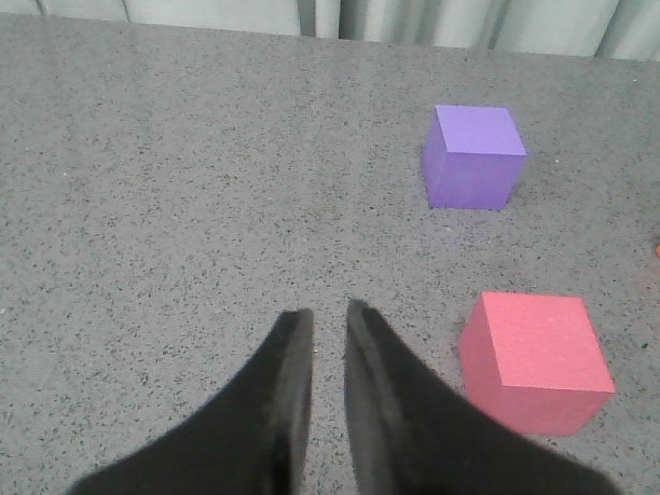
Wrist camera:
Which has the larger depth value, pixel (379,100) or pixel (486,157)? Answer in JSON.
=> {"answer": "pixel (379,100)"}
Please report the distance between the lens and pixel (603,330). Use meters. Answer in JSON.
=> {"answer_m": 0.372}
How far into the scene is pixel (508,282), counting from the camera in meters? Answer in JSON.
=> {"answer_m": 0.394}
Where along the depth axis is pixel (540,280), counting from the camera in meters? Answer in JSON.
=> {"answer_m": 0.397}
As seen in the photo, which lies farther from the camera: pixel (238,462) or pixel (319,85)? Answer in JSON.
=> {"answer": "pixel (319,85)"}
